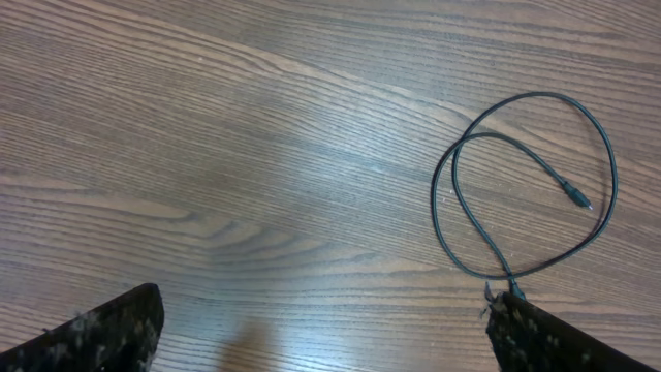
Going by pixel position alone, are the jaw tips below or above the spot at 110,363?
The jaw tips appear above the spot at 110,363 in the camera image.
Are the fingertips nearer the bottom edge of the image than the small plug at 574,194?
Yes.
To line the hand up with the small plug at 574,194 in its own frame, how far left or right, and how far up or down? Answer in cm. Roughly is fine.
The alignment correction needed for the small plug at 574,194 in the gripper frame is 26 cm right and 9 cm down.
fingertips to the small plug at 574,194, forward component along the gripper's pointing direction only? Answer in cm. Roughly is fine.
The small plug at 574,194 is 24 cm ahead.
